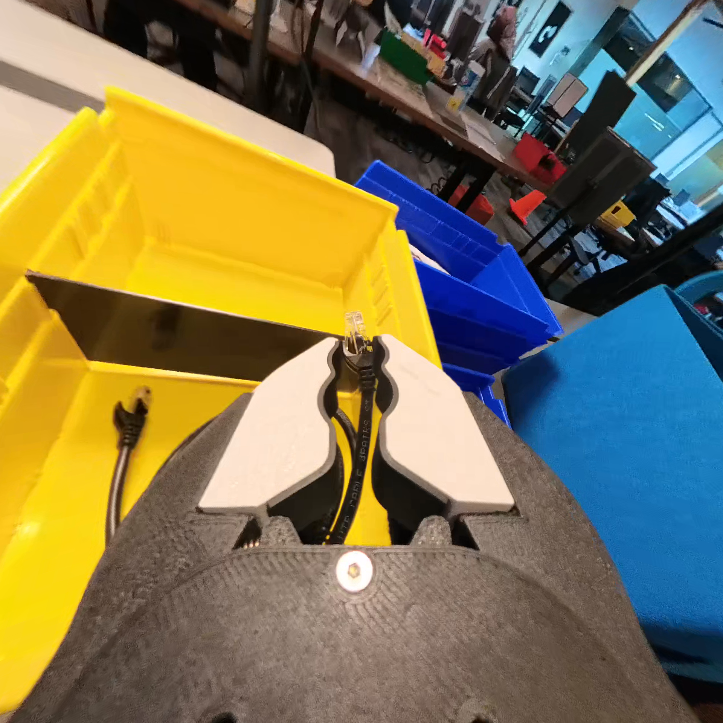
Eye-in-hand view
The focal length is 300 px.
From the camera, how far is the point at (x=311, y=475), in inches?

The photo places the point at (x=311, y=475) at a depth of 2.7 inches.

Of the point at (x=361, y=10) and the point at (x=260, y=501), which lies nearer to the camera?

The point at (x=361, y=10) and the point at (x=260, y=501) differ in depth, and the closer of them is the point at (x=260, y=501).

Tell me the distance between the camera and the point at (x=43, y=121). Use inches.

The point at (x=43, y=121) is at a depth of 11.1 inches.

Find the depth of the point at (x=93, y=515). Use inches.

From where the picture was taken, the point at (x=93, y=515) is about 6.3 inches away.

What distance is there between the point at (x=93, y=515) and the point at (x=311, y=475), in inches?

Measured point to point, the point at (x=93, y=515) and the point at (x=311, y=475) are 6.5 inches apart.

Could you tell me how far apart the point at (x=260, y=501) and the point at (x=9, y=13) really are, in inches?

The distance of the point at (x=260, y=501) from the point at (x=9, y=13) is about 24.4 inches.

Are the camera and the point at (x=408, y=267) separated by more than 6 inches? (Y/N)

Y

